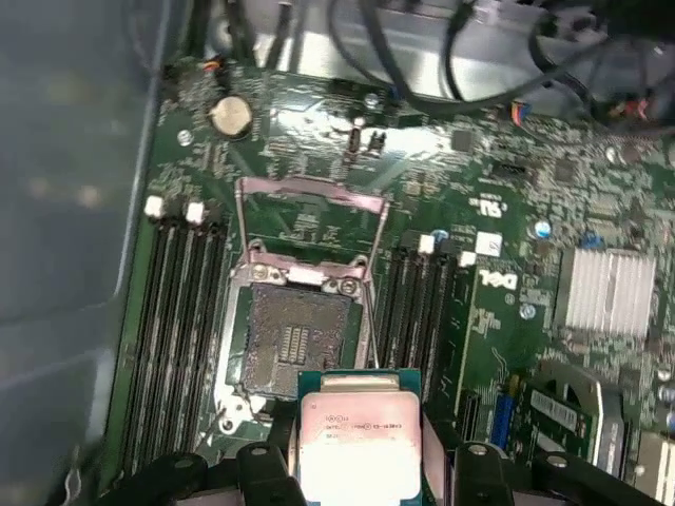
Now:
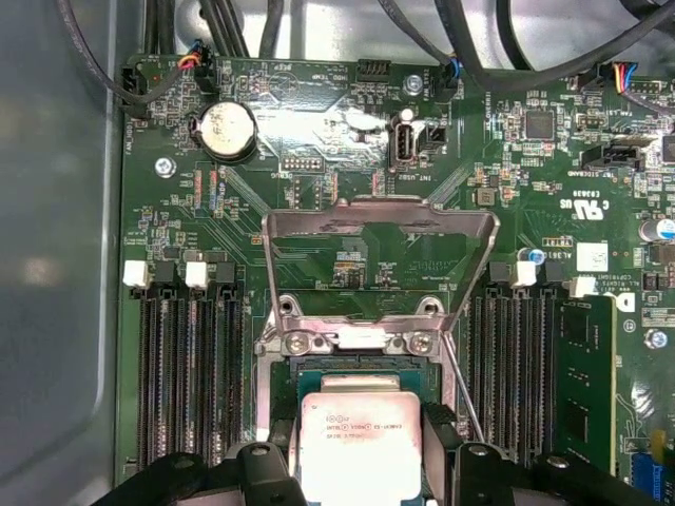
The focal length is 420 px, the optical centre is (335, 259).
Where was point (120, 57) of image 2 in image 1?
[164, 56]
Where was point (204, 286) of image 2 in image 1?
[199, 222]
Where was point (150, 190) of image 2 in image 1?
[171, 152]
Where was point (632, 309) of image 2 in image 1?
[513, 287]
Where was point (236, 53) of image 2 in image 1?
[247, 62]
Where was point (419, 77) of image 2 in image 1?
[376, 95]
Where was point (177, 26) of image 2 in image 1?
[208, 38]
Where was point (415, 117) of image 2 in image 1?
[367, 124]
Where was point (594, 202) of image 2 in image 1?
[495, 204]
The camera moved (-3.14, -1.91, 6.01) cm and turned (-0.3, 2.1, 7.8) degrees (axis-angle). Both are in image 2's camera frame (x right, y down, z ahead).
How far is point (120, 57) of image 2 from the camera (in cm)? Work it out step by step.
Match in image 1: (164, 56)
Lens distortion: small
Corrected for the turn = (164, 56) rotated by (0.3, -2.1, -7.8) degrees = (119, 76)
Parallax in y = 76 - 57 = 19 px
Pixels from centre = 76 - 259 = -183 px
Depth = (focal length * move down - pixels from centre * move ahead) / parallax = (420 * (-1.91) - (-183) * 6.01) / 19 = (-802.2 - (-1099.83)) / 19 = 297.63 / 19 = 15.7 cm
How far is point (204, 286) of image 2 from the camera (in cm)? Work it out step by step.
Match in image 1: (199, 222)
Lens distortion: small
Corrected for the turn = (199, 222) rotated by (0.3, -2.1, -7.8) degrees = (178, 239)
Parallax in y = 239 - 286 = -47 px
Pixels from centre = 239 - 259 = -20 px
Depth = (focal length * move down - pixels from centre * move ahead) / parallax = (420 * (-1.91) - (-20) * 6.01) / (-47) = (-802.2 - (-120.2)) / (-47) = -682 / (-47) = 14.5 cm
